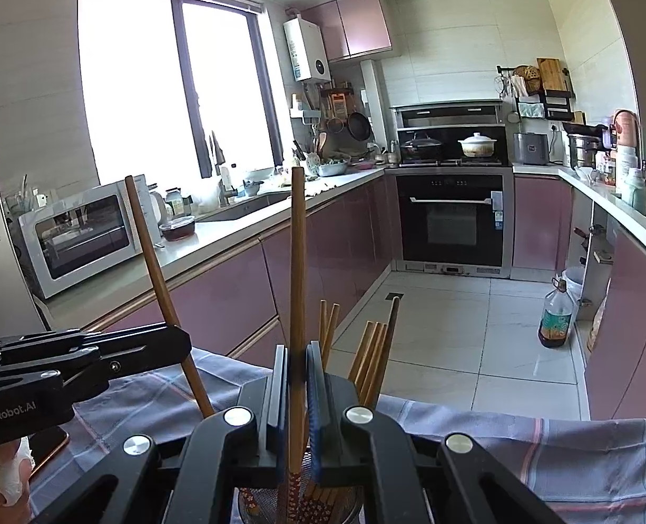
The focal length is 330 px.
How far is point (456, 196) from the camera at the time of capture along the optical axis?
2.014 m

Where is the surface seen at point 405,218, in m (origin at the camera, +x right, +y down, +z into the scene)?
(0.594, -0.311, 2.250)

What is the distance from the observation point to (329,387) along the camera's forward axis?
0.305 ft

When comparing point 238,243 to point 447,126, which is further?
point 447,126

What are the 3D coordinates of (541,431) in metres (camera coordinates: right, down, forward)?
(0.238, 0.174, 0.249)

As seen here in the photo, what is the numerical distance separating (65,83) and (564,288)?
2383mm

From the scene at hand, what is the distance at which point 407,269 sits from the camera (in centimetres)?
240.3

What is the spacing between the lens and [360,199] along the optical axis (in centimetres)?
187.3

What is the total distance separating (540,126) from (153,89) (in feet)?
8.504

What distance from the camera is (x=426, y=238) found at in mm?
2247

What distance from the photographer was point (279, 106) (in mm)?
2138

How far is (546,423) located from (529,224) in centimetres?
196.2

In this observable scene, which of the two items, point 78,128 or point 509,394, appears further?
point 509,394

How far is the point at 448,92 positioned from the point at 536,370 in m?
2.082

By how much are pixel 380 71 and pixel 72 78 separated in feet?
7.517

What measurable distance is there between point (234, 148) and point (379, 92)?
1.344 meters

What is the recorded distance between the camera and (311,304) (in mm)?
1451

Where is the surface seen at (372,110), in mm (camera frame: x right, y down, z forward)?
(437, -1270, 2493)

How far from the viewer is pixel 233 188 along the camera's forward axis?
1.601 meters

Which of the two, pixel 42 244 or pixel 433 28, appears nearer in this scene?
pixel 42 244

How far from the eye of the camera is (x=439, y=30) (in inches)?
78.39

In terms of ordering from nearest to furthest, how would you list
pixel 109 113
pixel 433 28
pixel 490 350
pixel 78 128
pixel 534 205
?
1. pixel 78 128
2. pixel 109 113
3. pixel 490 350
4. pixel 534 205
5. pixel 433 28

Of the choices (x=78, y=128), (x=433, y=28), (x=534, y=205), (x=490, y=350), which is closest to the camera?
(x=78, y=128)
